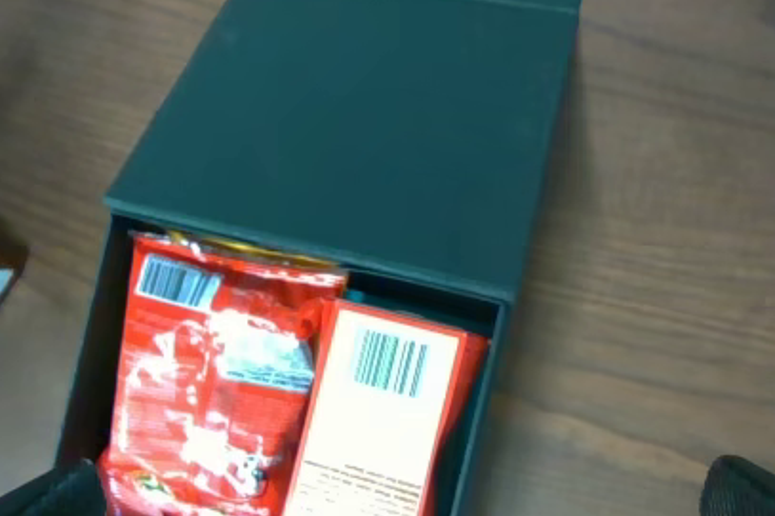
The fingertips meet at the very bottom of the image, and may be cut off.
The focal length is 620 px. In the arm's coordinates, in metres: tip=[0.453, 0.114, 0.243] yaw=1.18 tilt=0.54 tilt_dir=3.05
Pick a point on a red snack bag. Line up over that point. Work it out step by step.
Red snack bag: at (216, 376)
Going straight down, the gripper lands at: (463, 398)
Offset right in the image ≈ -0.121 m
Offset up in the image ≈ 0.005 m
Image right, in the arm's axes = (cos(yaw), sin(yaw)) = (cos(1.18), sin(1.18)) = (0.381, 0.925)
Image up, in the arm's axes = (-sin(yaw), cos(yaw)) = (-0.925, 0.381)
Move = offset right × image right + offset up × image up = -0.121 × (0.381, 0.925) + 0.005 × (-0.925, 0.381) = (-0.051, -0.110) m
Goal = tip + move = (0.453, 0.114) + (-0.051, -0.110) = (0.402, 0.004) m
Length of the move = √((-0.051)² + (-0.110)²) = 0.121 m
Lined up before the move (within 0.02 m)? 0.121 ≥ 0.02, so no
